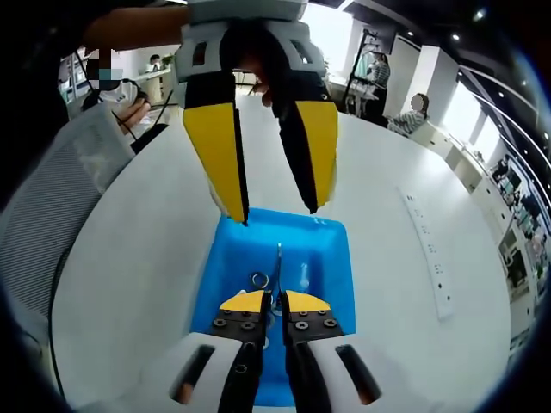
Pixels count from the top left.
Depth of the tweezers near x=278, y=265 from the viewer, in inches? Its depth is about 7 inches.
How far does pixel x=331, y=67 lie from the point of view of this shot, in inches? Approximately 97 inches.
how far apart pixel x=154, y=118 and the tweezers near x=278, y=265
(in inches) It's about 43 inches.
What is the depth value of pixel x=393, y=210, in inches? Roughly 11 inches.
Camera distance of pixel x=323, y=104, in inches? The camera is 3 inches from pixel x=323, y=104.
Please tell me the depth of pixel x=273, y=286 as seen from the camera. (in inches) It's about 7 inches away.
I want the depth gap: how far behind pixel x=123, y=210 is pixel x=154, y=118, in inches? By about 23 inches.
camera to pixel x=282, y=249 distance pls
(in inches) It's 8 inches away.
